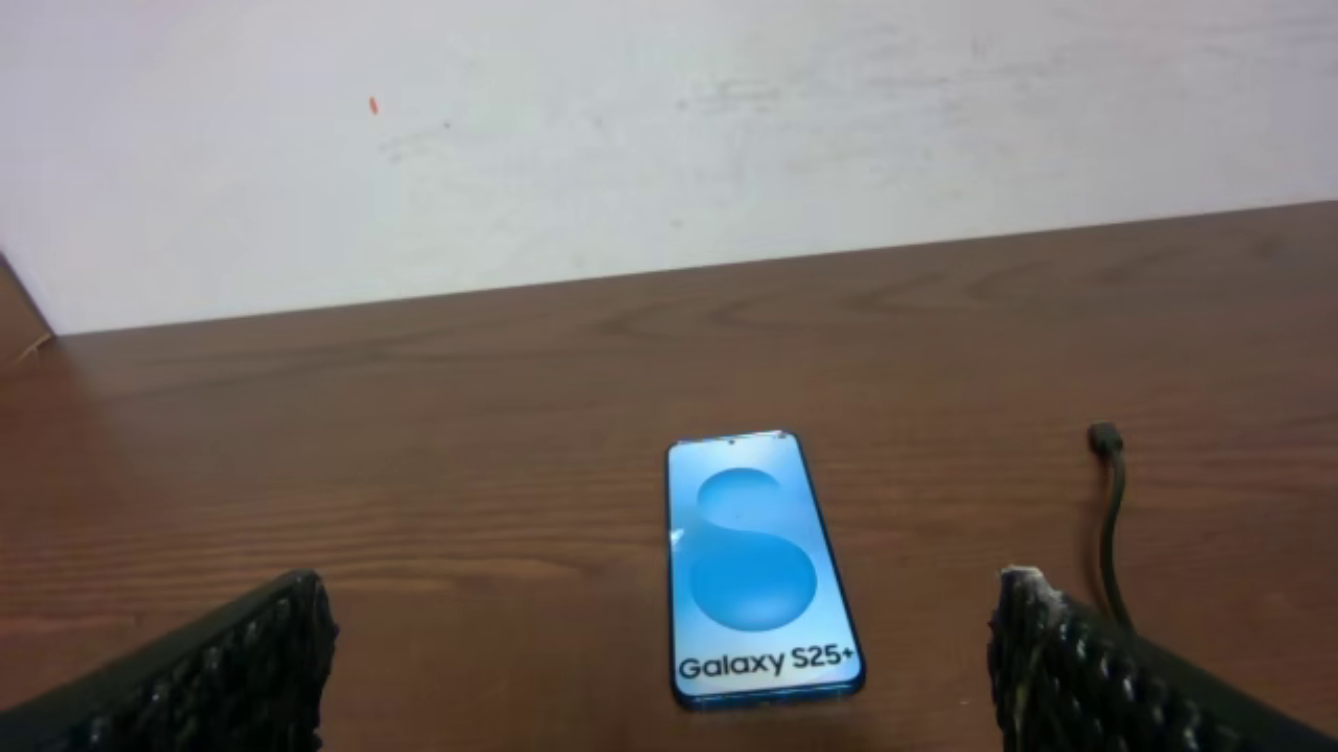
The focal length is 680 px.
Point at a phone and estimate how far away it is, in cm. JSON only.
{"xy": [764, 638], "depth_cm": 27.0}
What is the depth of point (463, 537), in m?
0.348
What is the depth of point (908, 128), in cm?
56.3
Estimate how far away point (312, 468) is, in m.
0.410
